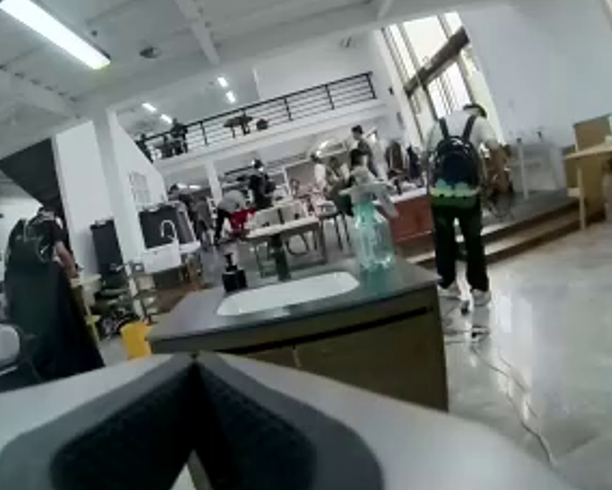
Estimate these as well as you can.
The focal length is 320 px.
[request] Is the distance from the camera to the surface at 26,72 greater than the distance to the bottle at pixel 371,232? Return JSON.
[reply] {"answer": true}
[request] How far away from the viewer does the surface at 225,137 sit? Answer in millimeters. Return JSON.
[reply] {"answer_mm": 5090}
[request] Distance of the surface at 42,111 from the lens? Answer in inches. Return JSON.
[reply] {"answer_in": 110.2}
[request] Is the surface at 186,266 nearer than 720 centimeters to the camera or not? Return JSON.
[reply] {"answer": true}
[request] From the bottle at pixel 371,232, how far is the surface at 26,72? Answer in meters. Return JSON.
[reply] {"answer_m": 3.264}
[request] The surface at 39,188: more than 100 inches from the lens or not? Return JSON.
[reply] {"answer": true}
